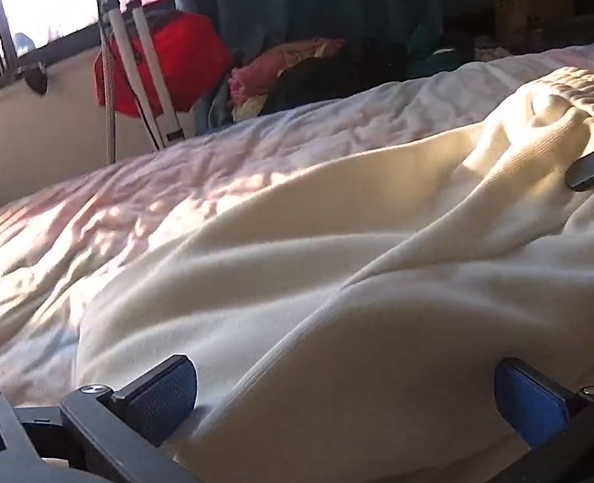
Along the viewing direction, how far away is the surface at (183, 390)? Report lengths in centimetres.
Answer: Estimated at 13.5 cm.
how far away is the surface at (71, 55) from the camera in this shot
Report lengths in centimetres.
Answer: 158.9 cm.
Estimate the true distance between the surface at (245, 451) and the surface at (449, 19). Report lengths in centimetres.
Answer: Around 192.5 cm, point to point.
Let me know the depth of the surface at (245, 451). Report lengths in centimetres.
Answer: Close to 12.8 cm.
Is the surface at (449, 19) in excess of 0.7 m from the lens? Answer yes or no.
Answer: yes
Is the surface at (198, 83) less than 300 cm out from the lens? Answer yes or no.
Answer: yes
